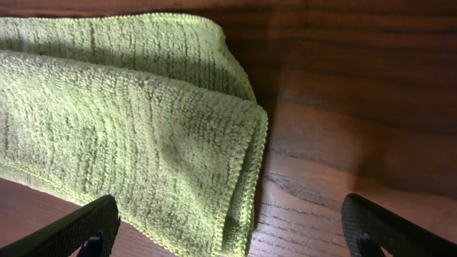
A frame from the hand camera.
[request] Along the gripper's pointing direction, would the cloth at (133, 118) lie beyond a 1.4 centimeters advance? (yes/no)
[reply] yes
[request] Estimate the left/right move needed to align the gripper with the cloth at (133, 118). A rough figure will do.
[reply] left: 0.05 meters
